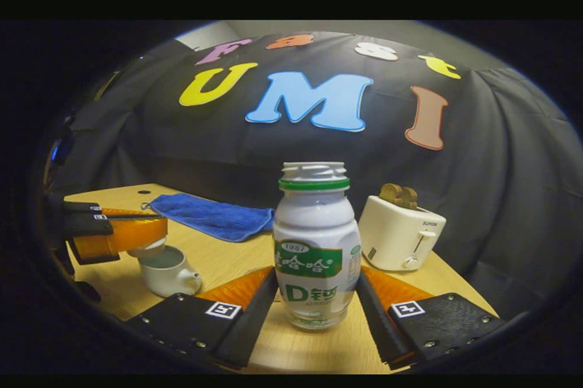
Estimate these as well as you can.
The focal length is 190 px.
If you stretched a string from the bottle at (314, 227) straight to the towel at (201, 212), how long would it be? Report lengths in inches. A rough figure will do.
16 inches.
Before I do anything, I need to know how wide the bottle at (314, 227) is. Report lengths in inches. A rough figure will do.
2 inches.
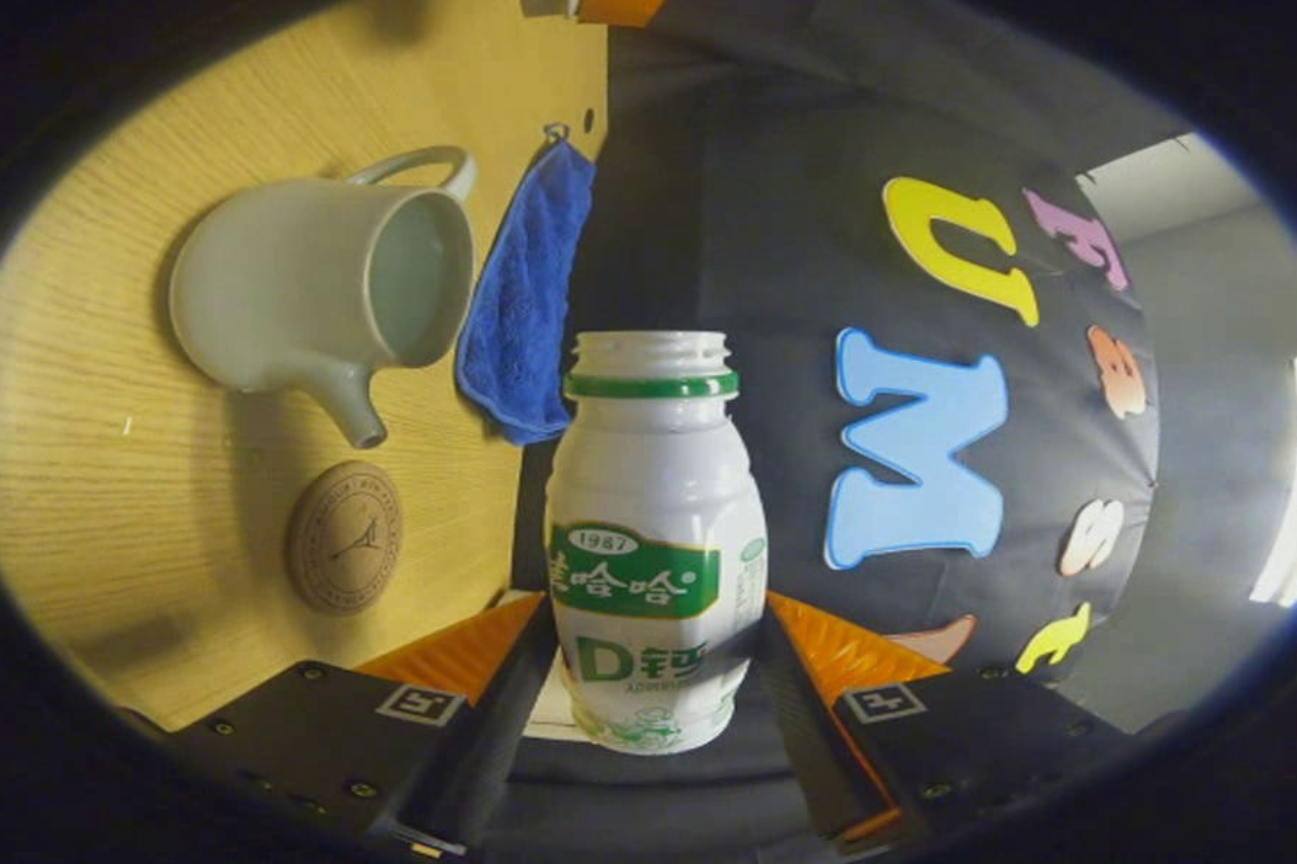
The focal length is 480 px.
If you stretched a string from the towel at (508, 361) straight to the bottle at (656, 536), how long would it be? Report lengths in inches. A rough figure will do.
12 inches.
